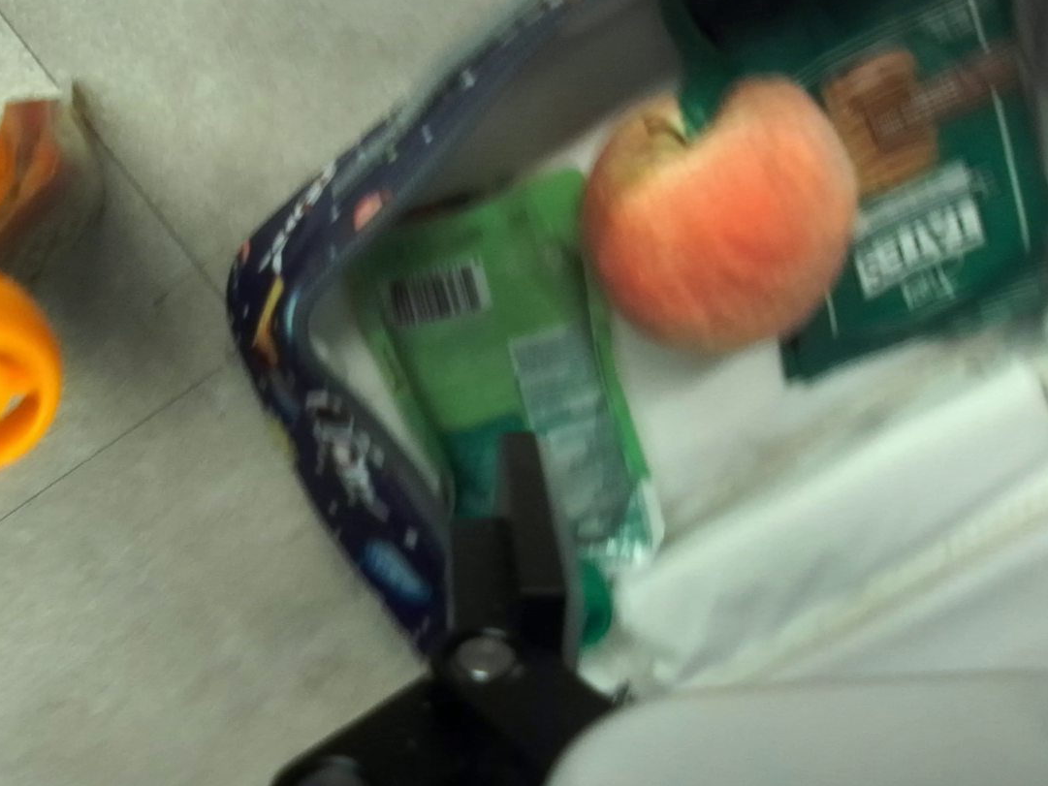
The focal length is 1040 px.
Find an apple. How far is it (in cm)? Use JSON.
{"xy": [723, 207], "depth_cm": 26.3}
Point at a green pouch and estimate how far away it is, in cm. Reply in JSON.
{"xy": [866, 15], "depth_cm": 29.3}
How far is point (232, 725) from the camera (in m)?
0.40
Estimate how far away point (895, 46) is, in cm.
29.6
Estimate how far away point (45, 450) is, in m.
0.34
